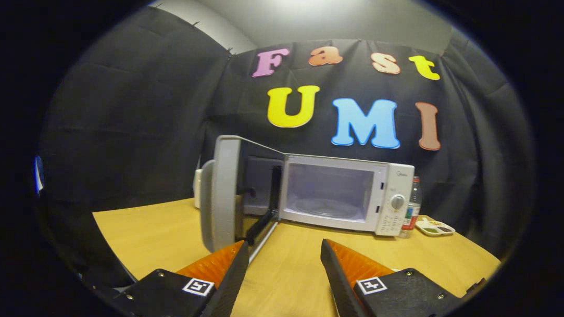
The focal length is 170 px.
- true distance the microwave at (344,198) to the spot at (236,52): 158.7 centimetres
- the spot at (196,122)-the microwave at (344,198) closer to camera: the microwave at (344,198)
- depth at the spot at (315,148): 84.7 centimetres
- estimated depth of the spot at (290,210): 51.7 centimetres
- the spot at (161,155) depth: 76.4 centimetres
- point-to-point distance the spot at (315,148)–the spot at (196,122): 76.8 centimetres
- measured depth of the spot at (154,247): 23.6 centimetres
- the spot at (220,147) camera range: 20.0 centimetres
